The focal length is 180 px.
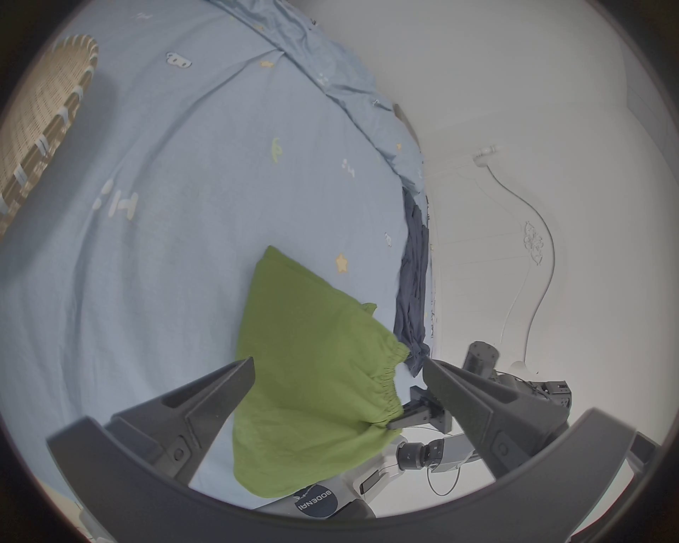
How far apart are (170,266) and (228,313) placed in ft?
0.262

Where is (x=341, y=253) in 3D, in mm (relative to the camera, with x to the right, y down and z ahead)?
(4, -35, 347)

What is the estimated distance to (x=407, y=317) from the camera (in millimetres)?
551

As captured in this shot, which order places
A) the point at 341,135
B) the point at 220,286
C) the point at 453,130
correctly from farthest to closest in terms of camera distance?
the point at 453,130 > the point at 341,135 > the point at 220,286

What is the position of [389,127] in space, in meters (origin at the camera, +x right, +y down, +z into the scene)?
(0.187, -0.534, 0.557)

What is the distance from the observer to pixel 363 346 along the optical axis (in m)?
0.250

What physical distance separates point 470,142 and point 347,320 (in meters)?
1.585

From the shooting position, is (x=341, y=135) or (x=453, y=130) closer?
(x=341, y=135)

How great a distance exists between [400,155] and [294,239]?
0.612 m

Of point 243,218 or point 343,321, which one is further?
point 343,321

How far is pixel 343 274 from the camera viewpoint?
1.139ft

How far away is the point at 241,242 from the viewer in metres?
0.202

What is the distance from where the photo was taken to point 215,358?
0.530 ft

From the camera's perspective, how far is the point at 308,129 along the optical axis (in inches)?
12.22

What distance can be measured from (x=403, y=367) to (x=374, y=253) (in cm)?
37.9

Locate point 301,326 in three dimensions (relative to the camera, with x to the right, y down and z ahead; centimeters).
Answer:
(-4.5, 6.6, 21.3)

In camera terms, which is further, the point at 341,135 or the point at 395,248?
the point at 395,248

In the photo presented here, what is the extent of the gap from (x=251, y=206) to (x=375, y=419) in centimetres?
33.6

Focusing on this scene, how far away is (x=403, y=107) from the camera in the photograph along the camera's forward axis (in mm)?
1136

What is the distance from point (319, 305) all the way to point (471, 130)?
1757 mm

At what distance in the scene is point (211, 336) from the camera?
16.3cm

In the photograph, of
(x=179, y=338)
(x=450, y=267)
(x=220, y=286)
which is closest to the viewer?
(x=179, y=338)

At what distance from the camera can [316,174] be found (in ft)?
1.038
